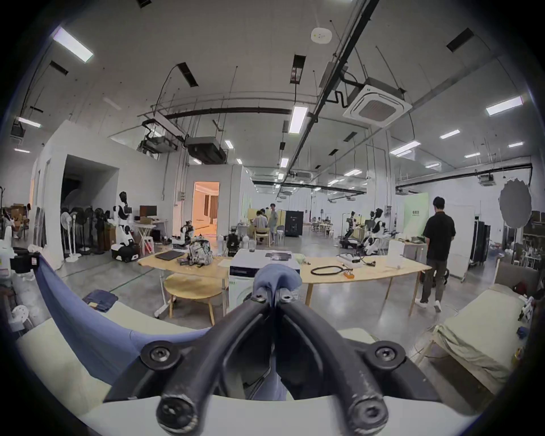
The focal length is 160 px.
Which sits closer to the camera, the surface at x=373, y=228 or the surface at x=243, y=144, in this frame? surface at x=373, y=228
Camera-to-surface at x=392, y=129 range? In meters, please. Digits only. 4.93
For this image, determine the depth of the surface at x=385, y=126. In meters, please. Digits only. 2.46
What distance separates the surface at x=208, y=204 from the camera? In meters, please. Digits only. 6.31
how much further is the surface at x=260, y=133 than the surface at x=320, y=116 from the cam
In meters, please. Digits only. 1.79
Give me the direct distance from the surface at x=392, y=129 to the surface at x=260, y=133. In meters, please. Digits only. 6.10
